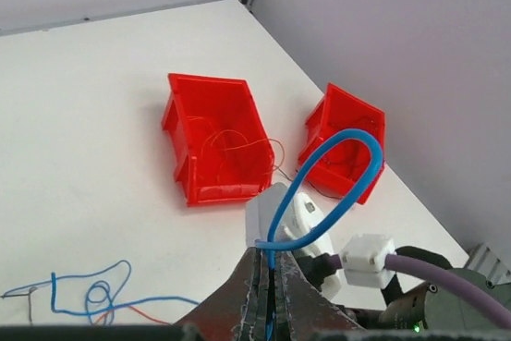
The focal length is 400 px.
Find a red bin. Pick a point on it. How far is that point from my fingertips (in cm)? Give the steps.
Where the fingertips would meet: at (273, 257), depth ≈ 14.9 cm
Red bin: at (224, 152), depth ≈ 61.2 cm
Ahead = object depth − fingertip depth = 61.2 − 14.9 = 46.3 cm
Right of the fingertips ≈ -7.9 cm
Down from the fingertips ≈ -10.1 cm
Total distance = √(ahead² + right² + down²) = √(46.3² + (-7.9)² + (-10.1)²) = 48.0 cm
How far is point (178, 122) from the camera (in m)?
0.524
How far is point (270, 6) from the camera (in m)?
0.857
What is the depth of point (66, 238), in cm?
45.5
